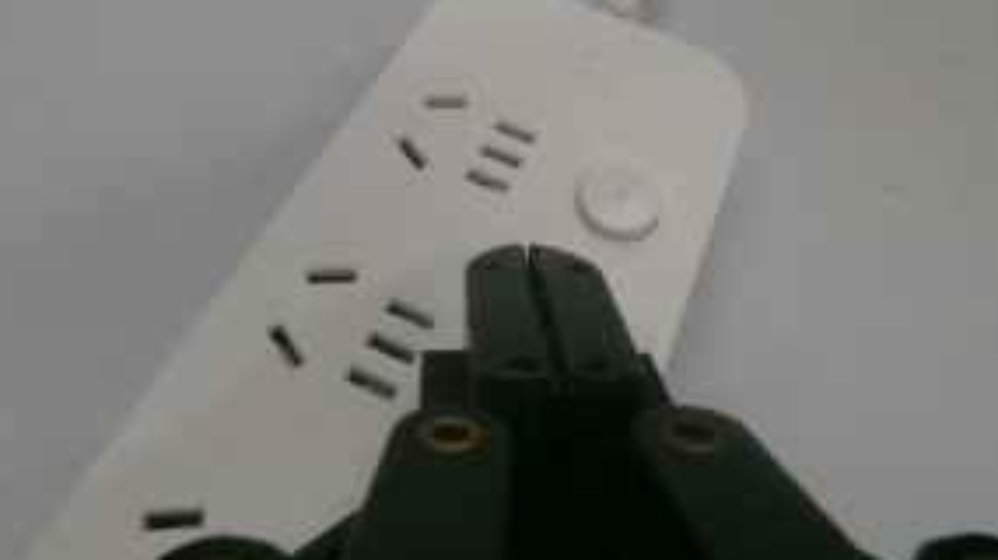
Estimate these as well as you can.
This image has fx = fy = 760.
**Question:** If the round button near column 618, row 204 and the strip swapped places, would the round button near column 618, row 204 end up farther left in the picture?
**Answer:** yes

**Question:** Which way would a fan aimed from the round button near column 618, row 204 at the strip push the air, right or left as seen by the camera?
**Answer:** left

